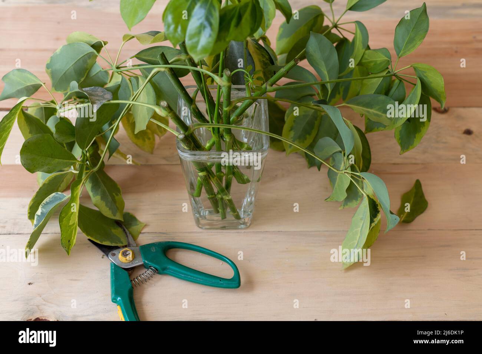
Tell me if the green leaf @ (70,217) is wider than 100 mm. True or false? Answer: False
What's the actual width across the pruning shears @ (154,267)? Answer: 97 mm
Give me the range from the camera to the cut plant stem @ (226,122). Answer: 780 mm
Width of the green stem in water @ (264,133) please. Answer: 4 mm
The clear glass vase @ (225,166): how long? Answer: 178 mm
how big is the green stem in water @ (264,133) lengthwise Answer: 176 mm
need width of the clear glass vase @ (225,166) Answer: 101 mm
